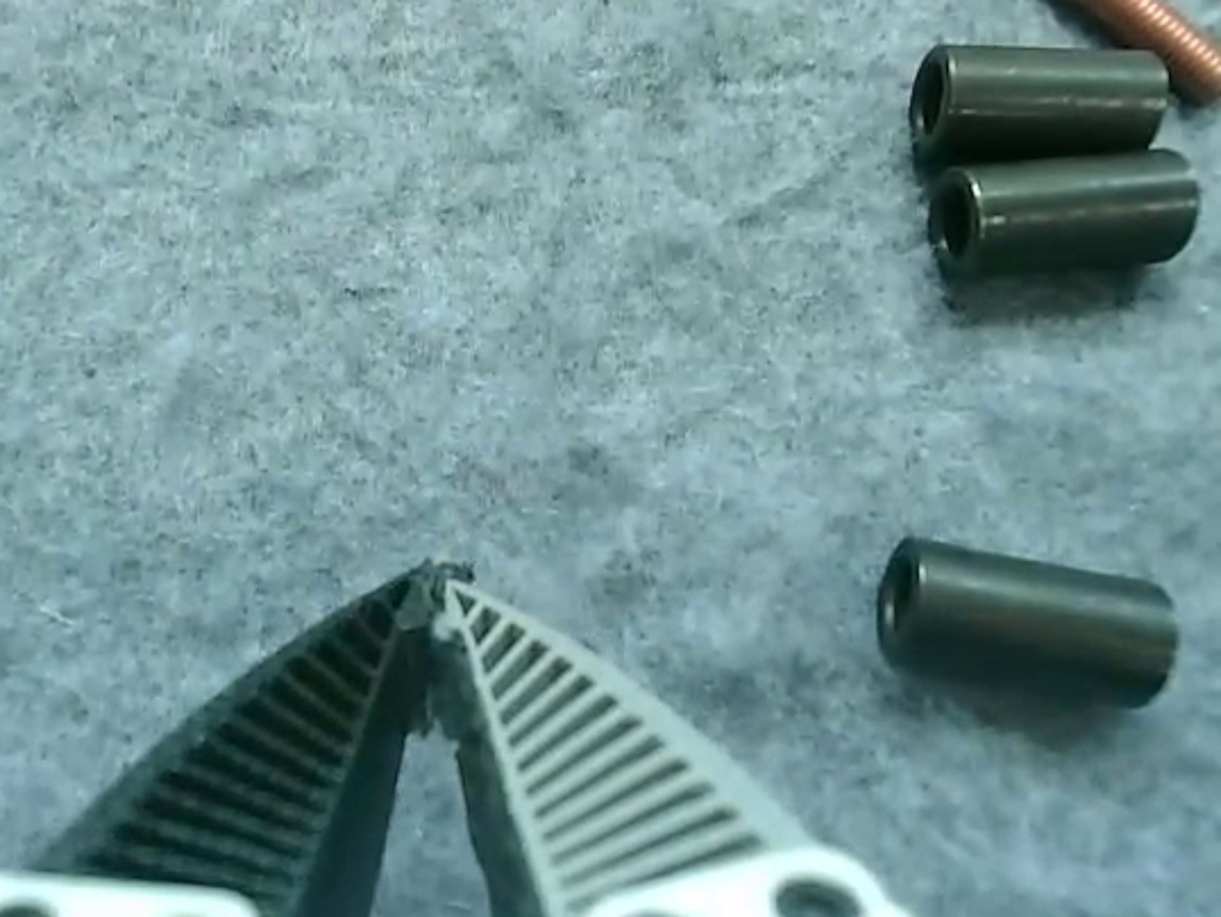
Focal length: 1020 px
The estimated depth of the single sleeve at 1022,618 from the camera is 13.8 cm.
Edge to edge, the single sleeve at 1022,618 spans 1.7 cm.
